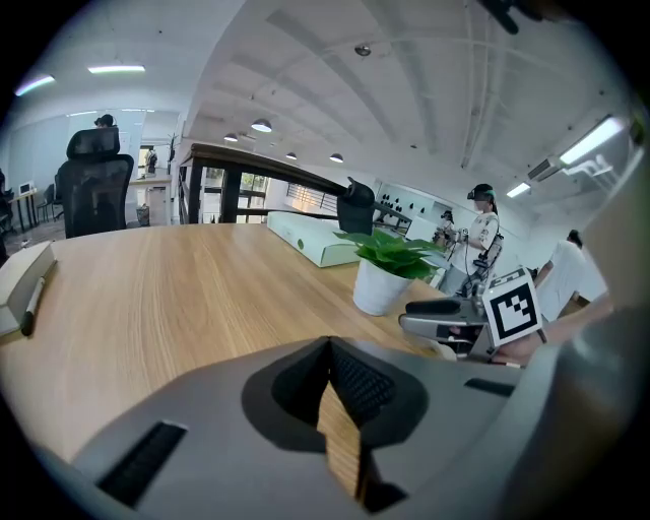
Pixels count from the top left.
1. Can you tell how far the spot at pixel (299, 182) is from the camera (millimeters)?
about 748 mm
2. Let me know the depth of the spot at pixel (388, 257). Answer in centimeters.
about 23.1 cm
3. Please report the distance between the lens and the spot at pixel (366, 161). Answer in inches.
about 205.5 in
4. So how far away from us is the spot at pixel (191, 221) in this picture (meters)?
about 0.455 m
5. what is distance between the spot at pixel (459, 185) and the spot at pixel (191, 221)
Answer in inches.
about 245.3 in
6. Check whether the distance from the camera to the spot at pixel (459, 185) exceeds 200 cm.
yes
